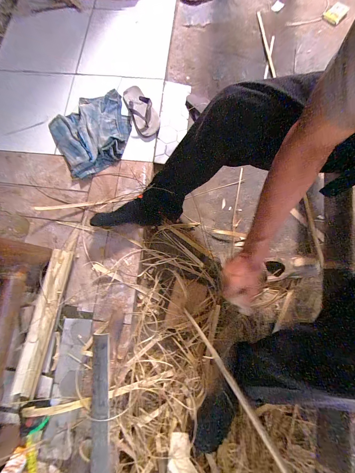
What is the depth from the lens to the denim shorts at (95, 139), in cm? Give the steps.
Edges: (60, 154), (129, 117)
Real size across the line of sight ≈ 31.4 cm
Size in pixels = √((129 - 60)² + (154 - 117)²) = 78 px
Focal length ≈ 200 px
Depth = focal length · real size / size in pixels = 200 · 31.4 / 78 = 80.5 cm
